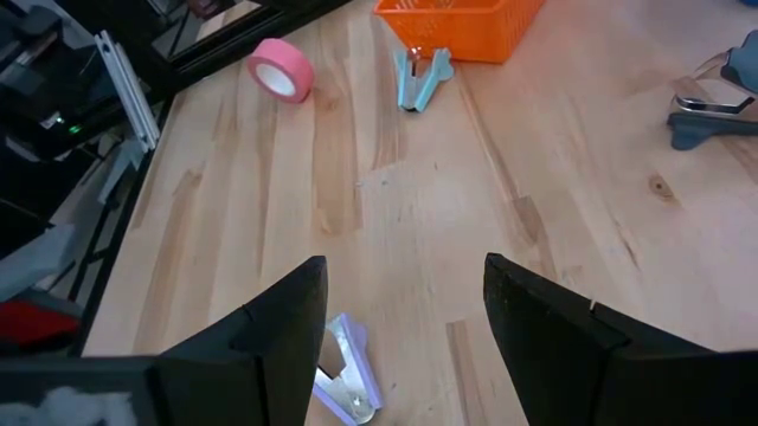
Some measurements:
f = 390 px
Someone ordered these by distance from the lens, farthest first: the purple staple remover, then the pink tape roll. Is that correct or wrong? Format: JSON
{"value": "wrong"}

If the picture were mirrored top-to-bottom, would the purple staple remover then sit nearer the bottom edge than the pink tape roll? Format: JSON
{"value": "no"}

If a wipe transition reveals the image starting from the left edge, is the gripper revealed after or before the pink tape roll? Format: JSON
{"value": "after"}

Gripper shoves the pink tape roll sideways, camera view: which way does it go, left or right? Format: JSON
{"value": "left"}

